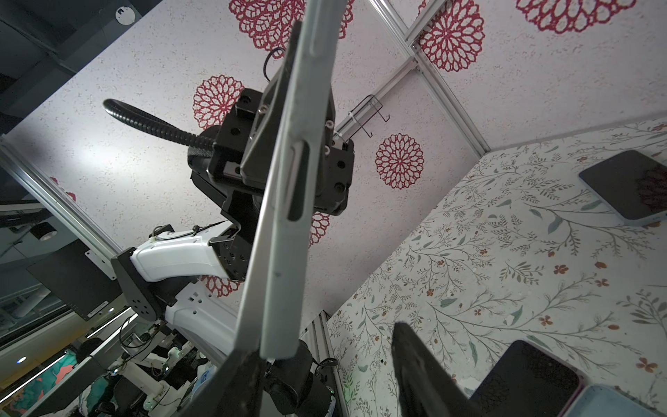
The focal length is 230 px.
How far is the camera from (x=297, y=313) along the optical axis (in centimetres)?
6.8

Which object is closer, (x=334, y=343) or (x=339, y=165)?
(x=339, y=165)

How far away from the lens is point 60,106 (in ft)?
2.027

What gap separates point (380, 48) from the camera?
74.5 centimetres

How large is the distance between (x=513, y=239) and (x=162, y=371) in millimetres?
1365

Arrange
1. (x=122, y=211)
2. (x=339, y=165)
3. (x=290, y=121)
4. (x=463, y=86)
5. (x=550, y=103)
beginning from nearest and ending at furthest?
(x=290, y=121), (x=339, y=165), (x=550, y=103), (x=122, y=211), (x=463, y=86)

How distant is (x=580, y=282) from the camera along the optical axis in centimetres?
29.9

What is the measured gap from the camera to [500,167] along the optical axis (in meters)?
0.627

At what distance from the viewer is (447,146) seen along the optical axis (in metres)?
0.798

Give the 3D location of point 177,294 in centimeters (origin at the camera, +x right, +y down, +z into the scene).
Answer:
(-26.0, 14.6, 39.3)

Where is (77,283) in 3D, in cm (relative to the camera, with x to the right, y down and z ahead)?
(-75.1, 22.6, 69.0)

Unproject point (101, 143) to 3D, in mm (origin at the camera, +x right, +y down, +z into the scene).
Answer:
(-629, -151, 635)

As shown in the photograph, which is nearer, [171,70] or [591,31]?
[591,31]

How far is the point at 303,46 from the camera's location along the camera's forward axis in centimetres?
6.4

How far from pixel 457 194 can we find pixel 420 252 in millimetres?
215

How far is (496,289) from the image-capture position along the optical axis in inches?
14.78

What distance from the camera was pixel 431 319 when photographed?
423 millimetres

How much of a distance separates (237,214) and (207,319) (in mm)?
238

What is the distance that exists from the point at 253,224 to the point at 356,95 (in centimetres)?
60.6

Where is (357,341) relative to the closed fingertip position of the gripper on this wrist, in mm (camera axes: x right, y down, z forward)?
(60, 239, 425)

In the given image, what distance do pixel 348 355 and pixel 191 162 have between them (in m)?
0.477

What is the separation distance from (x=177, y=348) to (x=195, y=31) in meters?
1.147

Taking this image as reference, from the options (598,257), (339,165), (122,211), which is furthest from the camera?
(122,211)

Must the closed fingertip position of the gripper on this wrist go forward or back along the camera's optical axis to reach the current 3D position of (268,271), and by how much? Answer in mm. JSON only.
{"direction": "back", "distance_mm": 28}

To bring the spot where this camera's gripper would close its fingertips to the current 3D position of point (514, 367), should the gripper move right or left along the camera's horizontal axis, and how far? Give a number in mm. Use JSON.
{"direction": "right", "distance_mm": 216}

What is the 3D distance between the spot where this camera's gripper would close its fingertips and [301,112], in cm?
8.0

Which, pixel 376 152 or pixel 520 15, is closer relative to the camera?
pixel 520 15
